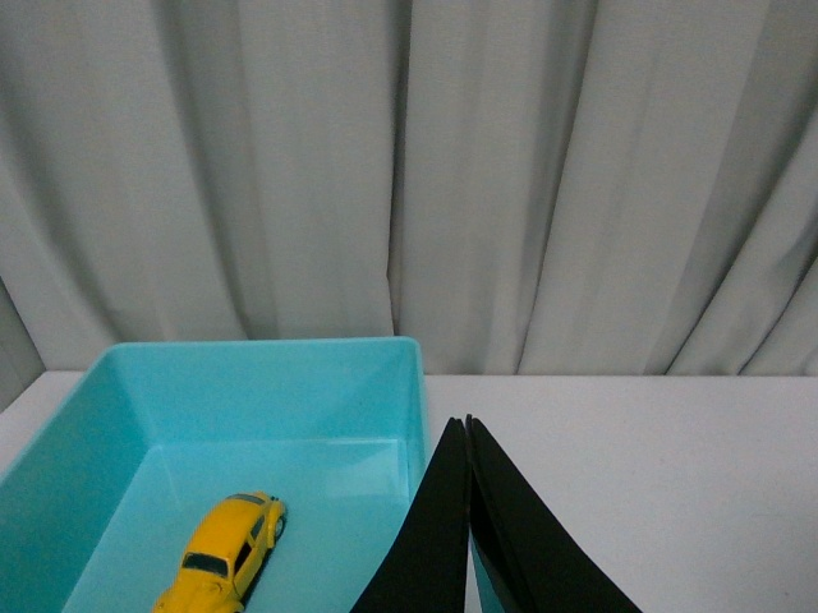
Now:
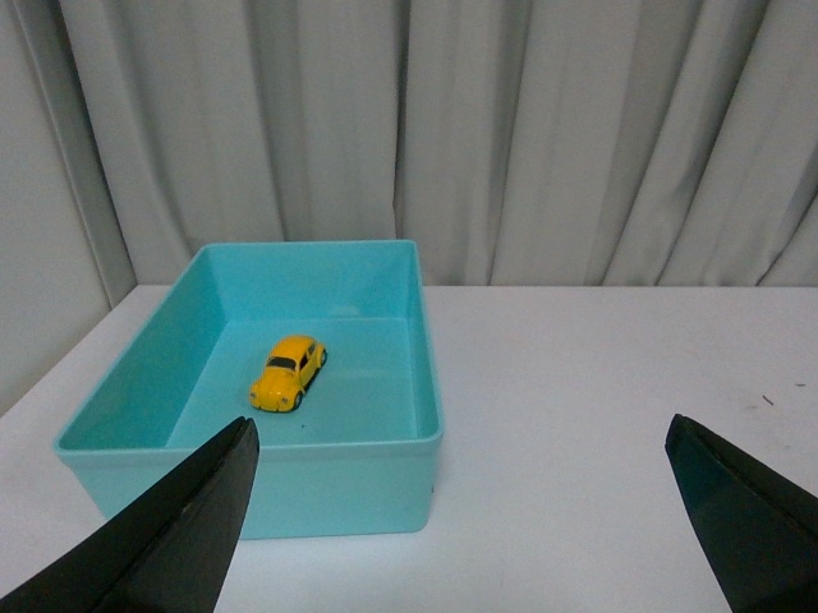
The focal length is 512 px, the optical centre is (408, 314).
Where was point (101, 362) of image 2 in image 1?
hidden
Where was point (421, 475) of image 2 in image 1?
hidden
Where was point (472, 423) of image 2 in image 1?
hidden
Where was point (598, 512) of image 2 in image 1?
[607, 536]
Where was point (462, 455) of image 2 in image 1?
hidden
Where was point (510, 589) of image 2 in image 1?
out of view
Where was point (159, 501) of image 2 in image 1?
on the gripper
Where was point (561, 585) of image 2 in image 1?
out of view
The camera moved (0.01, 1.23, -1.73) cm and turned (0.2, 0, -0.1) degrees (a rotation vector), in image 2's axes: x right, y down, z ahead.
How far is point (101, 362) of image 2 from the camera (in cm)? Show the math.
Match in image 1: hidden, so can't triangulate
Depth ≈ 55.2 cm
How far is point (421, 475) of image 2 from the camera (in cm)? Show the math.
Match in image 1: hidden, so can't triangulate
Depth ≈ 32.7 cm
